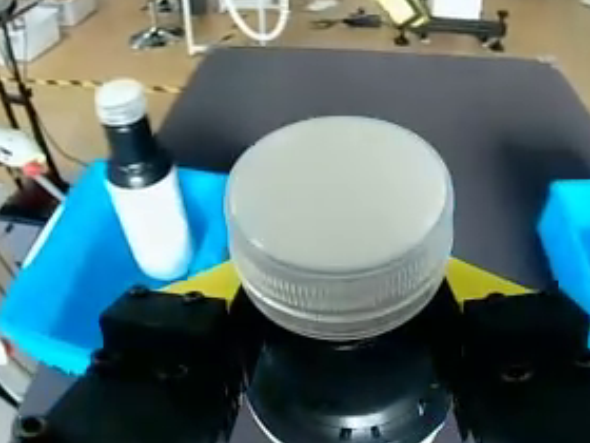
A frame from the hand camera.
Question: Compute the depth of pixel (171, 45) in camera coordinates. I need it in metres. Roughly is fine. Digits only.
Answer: 2.4

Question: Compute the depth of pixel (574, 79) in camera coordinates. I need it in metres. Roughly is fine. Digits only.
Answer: 2.1

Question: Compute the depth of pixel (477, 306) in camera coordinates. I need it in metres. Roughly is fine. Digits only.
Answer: 0.1

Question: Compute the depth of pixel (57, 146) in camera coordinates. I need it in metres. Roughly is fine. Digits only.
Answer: 1.8

